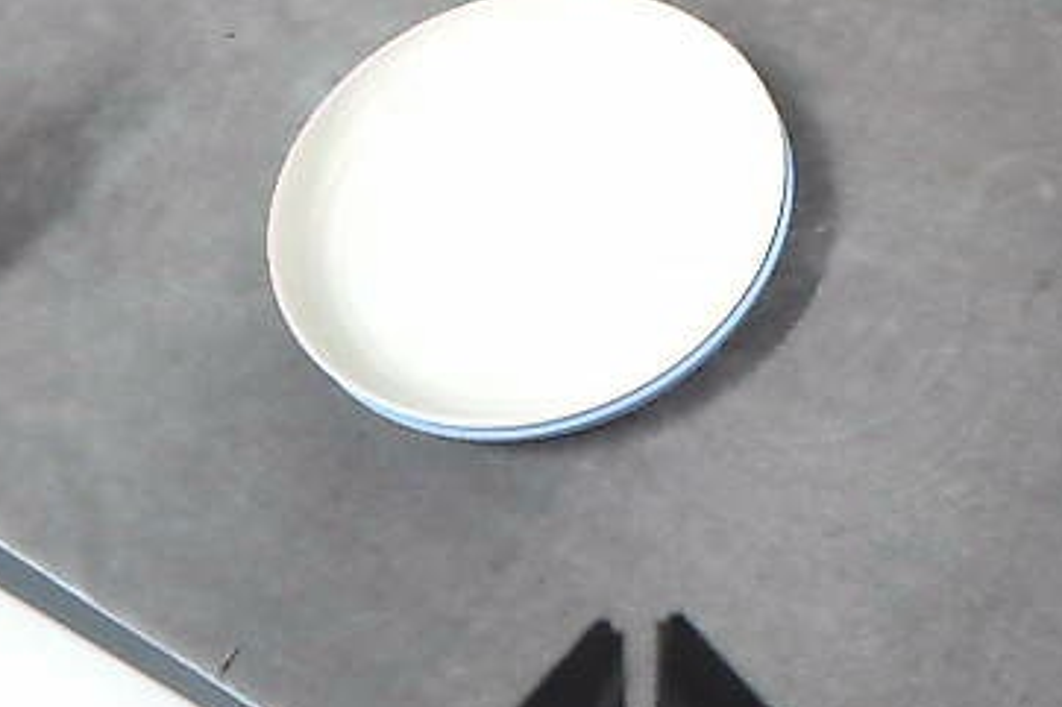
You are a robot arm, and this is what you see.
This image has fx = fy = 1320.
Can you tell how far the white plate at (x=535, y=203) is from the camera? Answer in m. 0.527 m
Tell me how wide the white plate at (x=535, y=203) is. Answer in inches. 7.9 in
